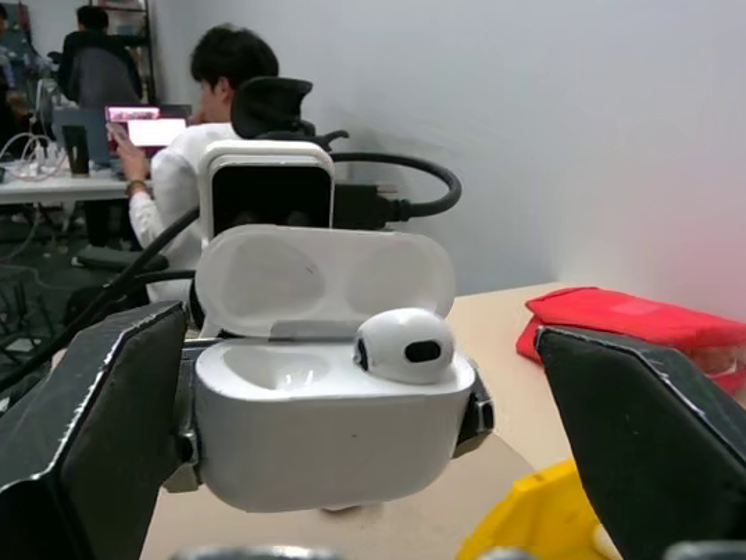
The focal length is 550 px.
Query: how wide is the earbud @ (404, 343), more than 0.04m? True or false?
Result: False.
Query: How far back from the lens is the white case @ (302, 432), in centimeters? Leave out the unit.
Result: 9.6
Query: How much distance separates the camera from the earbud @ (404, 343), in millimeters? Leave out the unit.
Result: 100
